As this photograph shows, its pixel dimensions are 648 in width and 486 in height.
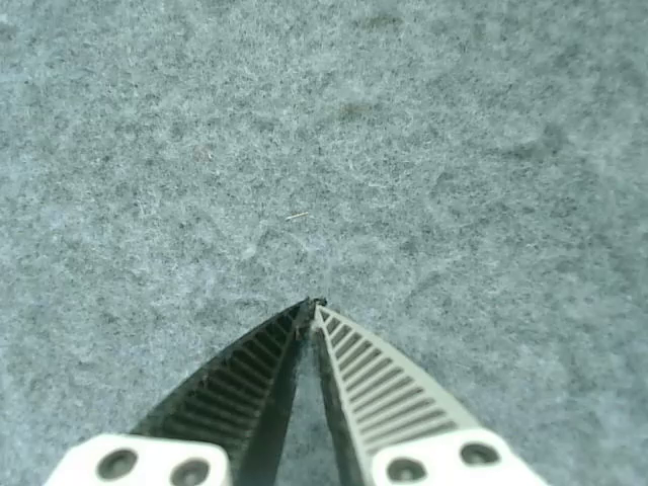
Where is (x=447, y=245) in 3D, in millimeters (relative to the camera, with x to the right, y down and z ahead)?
(36, 1, 134)

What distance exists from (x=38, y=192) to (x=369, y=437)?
5.58 inches

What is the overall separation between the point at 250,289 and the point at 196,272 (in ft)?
0.06

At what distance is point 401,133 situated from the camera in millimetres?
140

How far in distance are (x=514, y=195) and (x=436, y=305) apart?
3.9 cm

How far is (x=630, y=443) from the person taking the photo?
120 millimetres

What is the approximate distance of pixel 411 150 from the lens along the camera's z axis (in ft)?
0.46

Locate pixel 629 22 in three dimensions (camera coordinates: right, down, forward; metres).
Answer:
(0.089, -0.064, 0.132)

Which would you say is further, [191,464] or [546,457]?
[546,457]

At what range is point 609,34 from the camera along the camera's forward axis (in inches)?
5.22

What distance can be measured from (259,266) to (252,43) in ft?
0.24

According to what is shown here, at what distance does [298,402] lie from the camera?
133 mm

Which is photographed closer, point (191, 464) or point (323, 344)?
point (191, 464)

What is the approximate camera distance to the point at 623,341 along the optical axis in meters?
0.12

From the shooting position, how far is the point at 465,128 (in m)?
0.14

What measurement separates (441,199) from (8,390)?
0.506ft

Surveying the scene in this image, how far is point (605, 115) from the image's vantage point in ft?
0.43

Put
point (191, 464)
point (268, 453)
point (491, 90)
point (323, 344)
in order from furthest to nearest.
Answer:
point (491, 90) → point (323, 344) → point (268, 453) → point (191, 464)

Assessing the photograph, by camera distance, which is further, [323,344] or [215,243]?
[215,243]

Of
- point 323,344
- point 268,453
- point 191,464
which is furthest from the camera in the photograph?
point 323,344

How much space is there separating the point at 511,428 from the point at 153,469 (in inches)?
3.79

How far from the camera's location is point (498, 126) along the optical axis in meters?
0.14

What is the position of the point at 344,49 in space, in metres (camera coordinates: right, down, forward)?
(0.007, -0.062, 0.146)
